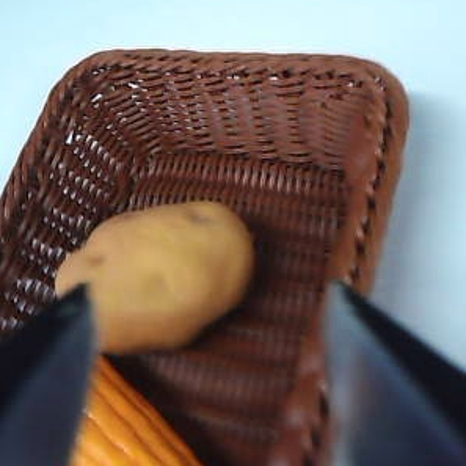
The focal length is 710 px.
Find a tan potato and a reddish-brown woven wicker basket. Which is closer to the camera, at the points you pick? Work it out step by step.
Tan potato: at (162, 269), depth ≈ 30.2 cm
Reddish-brown woven wicker basket: at (291, 141), depth ≈ 37.1 cm
Compare the depths: 30.2 < 37.1
Answer: tan potato
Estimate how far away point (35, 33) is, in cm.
52.8
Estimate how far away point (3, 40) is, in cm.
53.6
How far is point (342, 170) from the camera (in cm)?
36.3
